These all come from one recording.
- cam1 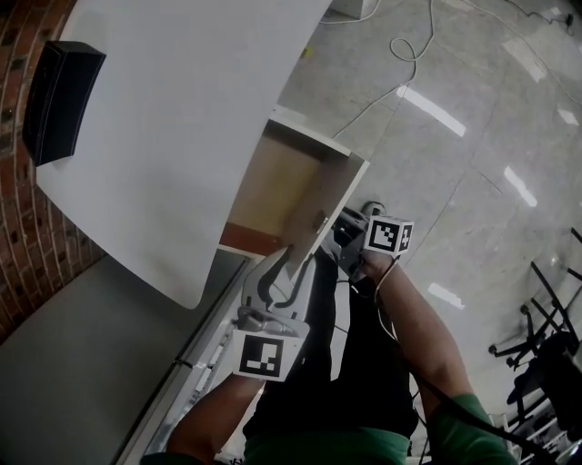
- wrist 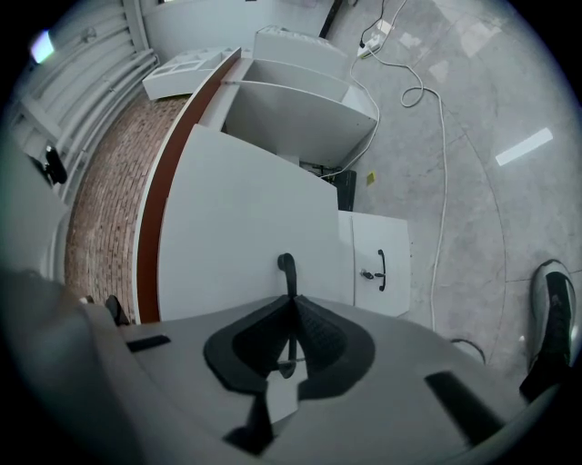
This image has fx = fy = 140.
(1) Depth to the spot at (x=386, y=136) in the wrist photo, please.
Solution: 46.6 cm
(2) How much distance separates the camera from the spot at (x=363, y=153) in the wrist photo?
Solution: 61.9 cm
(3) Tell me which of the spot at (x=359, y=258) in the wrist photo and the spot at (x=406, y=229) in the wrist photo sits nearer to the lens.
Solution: the spot at (x=359, y=258) in the wrist photo
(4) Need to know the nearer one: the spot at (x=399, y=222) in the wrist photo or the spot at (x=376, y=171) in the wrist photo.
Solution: the spot at (x=399, y=222) in the wrist photo
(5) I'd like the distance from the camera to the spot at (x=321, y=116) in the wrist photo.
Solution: 51.3 cm
